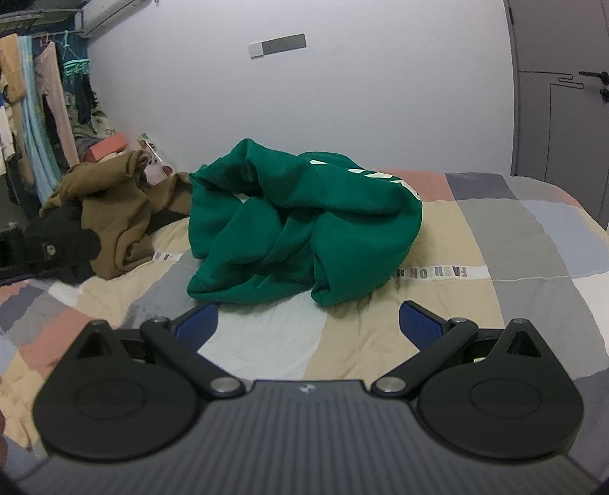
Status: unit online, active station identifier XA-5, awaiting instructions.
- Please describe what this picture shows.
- A black gripper is positioned before a bed with a multicoloured patchwork cover, on which a crumpled green garment and a brown one lie, with hanging clothes on the left and a grey door on the right.
- is the patchwork bed cover at column 513, row 244 closer than 9 inches to the camera
- no
- How far from the brown garment at column 113, row 209 is the crumpled green sweatshirt at column 304, row 232?
- I get 20.6 inches.
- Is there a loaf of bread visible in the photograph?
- No, there is not.
- Tell me the distance from the viewpoint to the crumpled green sweatshirt at column 304, row 232.
- Estimated at 15.4 inches.
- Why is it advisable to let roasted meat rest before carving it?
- Resting helps the meat retain its juices when it is carved.
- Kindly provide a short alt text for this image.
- A gripper facing crumpled garments on a patchwork-covered bed.
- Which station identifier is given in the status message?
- XA-5
